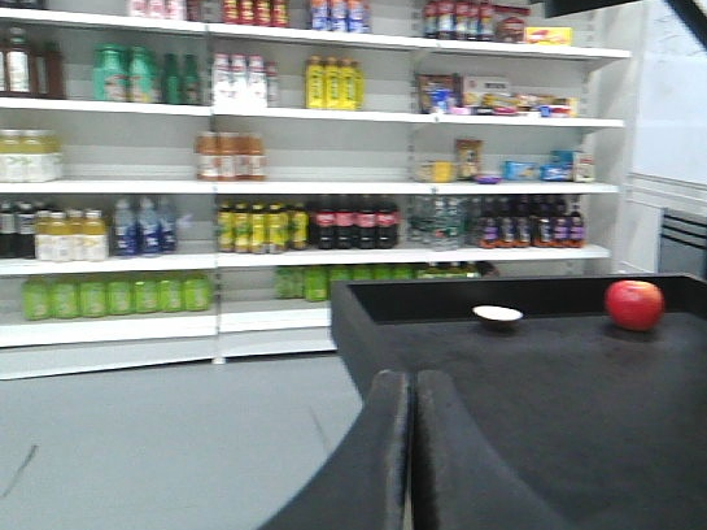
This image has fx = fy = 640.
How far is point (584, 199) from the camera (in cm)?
317.6
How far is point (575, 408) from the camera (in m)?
0.817
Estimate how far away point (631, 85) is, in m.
2.941
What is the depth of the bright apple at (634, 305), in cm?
110.7
